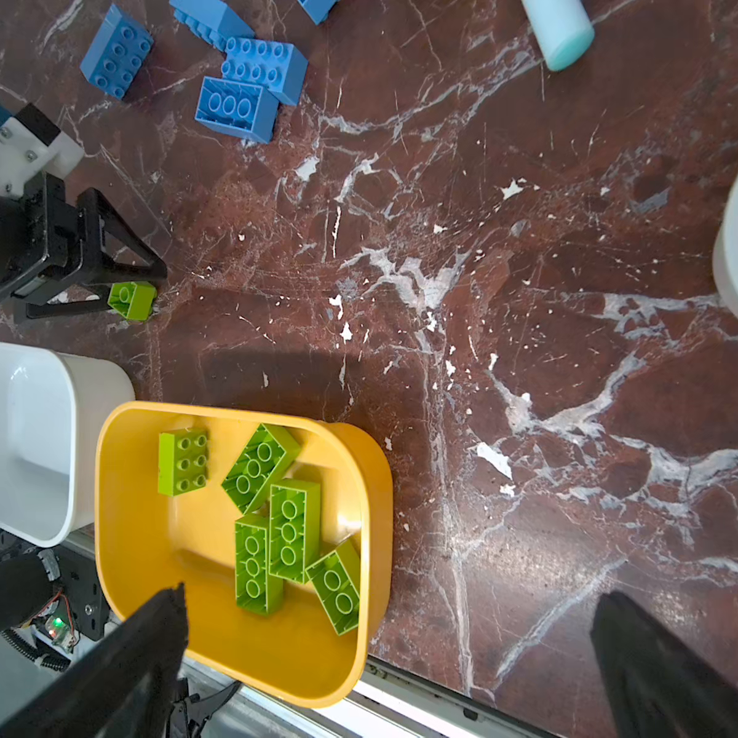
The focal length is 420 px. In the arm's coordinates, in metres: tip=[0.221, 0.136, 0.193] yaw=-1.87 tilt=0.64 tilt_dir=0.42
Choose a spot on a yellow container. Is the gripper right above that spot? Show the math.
Yellow container: pixel (163, 539)
Where the gripper would land: (508, 456)
Error right in the image ≈ -0.297 m
Error up in the image ≈ -0.091 m
Image right, in the arm's axes = (cos(yaw), sin(yaw)) = (cos(-1.87), sin(-1.87)) = (-0.295, -0.956)
Image up, in the arm's axes = (-sin(yaw), cos(yaw)) = (0.956, -0.295)
Move = error right × image right + error up × image up = -0.297 × (-0.295, -0.956) + (-0.091) × (0.956, -0.295) = (0.001, 0.311) m
Goal = tip + move = (0.221, 0.136) + (0.001, 0.311) = (0.222, 0.447) m
Distance to move = √(0.001² + 0.311²) = 0.311 m
Lined up (within 0.02 m)? 0.311 ≥ 0.02, so no
